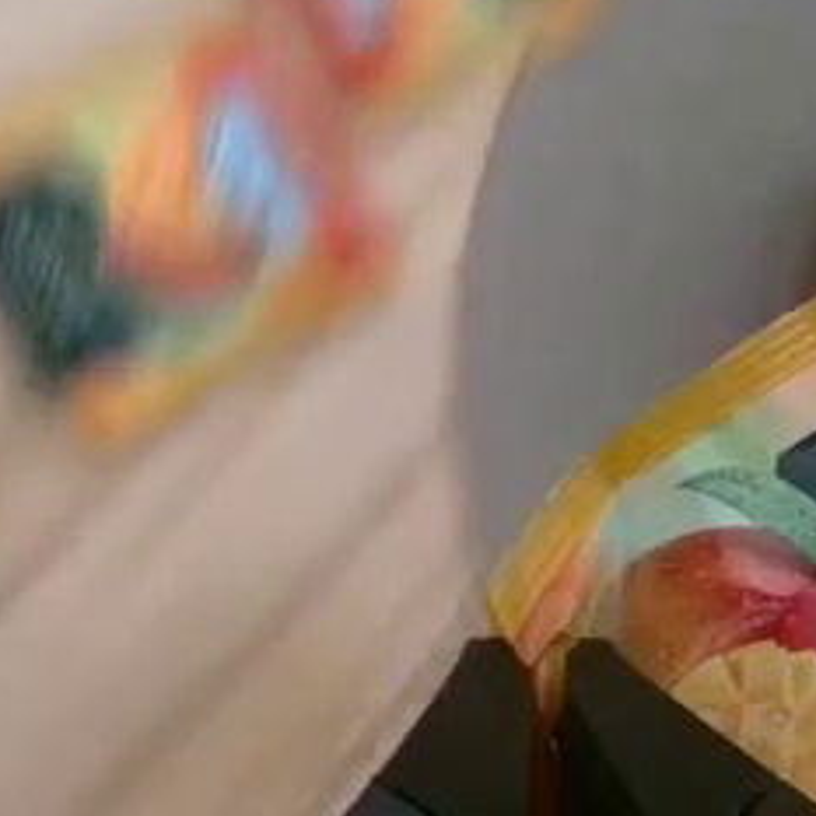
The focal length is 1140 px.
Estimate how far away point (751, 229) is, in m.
0.270
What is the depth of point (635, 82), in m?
0.265
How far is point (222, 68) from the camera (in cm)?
22.8
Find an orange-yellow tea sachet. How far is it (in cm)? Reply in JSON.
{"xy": [145, 190], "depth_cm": 21.7}
